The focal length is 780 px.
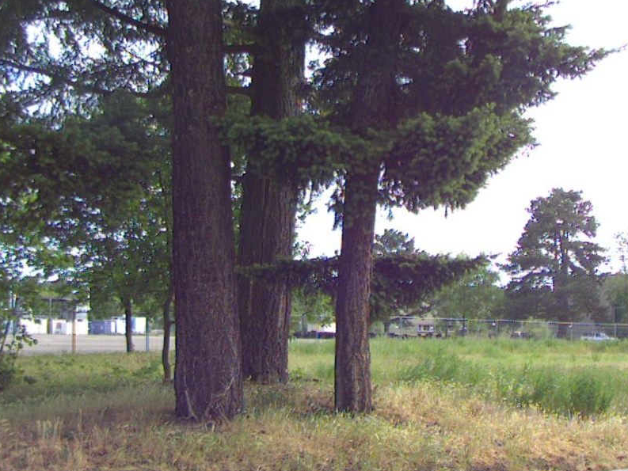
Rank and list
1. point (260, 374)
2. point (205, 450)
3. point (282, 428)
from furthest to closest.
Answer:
point (260, 374), point (282, 428), point (205, 450)

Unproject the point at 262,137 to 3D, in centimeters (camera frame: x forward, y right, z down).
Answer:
(822, -54, -97)

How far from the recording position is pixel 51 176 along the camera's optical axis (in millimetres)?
7865

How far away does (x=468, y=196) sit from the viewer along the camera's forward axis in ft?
34.9

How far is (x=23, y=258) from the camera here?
27872 mm

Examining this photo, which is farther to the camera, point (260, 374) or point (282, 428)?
point (260, 374)

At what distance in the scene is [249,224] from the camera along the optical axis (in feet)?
39.5

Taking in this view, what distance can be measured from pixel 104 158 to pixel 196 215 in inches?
48.9

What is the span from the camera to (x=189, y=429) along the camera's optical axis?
27.3ft

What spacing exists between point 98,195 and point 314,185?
2.48m

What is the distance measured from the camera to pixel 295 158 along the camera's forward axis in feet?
27.6

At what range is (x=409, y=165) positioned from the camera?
8.31 metres

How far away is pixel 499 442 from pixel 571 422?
2.27 metres

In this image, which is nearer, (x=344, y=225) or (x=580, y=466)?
(x=580, y=466)

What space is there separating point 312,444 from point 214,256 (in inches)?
88.1

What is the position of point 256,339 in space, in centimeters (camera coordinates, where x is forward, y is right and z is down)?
(1172, -88, 151)

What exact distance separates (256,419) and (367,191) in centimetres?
278

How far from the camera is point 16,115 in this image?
6913 millimetres

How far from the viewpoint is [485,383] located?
13.7 meters

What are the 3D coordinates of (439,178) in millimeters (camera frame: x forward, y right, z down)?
(8198, 1276, -552)

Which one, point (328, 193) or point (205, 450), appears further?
point (328, 193)

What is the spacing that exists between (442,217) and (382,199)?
2.27 m

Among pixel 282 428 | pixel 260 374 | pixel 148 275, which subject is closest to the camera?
pixel 282 428
